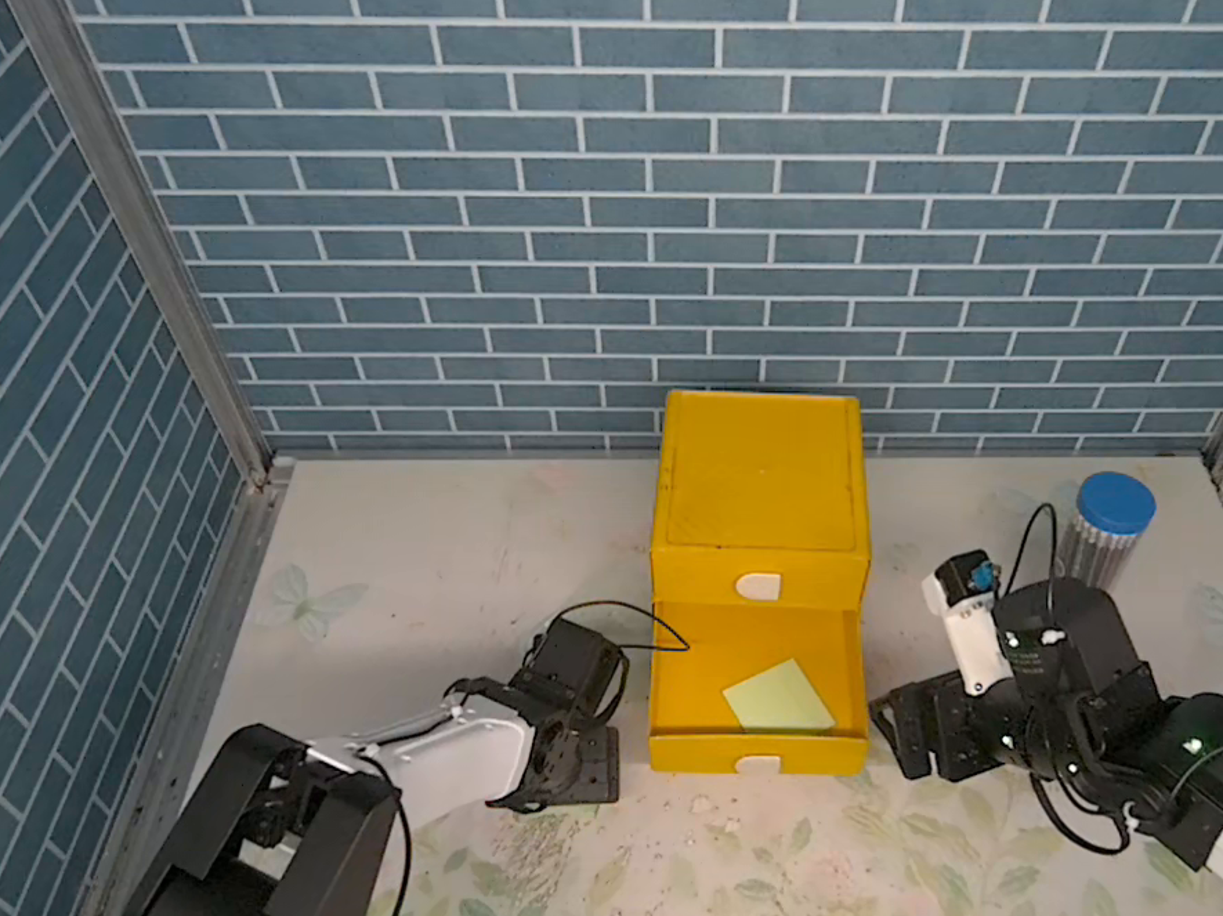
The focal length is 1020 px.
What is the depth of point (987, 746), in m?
0.675
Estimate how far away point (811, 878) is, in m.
0.912
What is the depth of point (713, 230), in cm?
103.4
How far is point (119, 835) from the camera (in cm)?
97.7
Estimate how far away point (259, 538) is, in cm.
118.6
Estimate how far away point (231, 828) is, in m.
0.490
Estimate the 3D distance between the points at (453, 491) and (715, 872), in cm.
56.5
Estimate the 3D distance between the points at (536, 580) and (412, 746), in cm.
55.1
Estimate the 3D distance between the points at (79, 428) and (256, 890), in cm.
62.2
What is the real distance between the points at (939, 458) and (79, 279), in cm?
93.7
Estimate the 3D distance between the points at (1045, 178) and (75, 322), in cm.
92.3
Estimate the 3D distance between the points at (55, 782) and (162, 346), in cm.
46.1
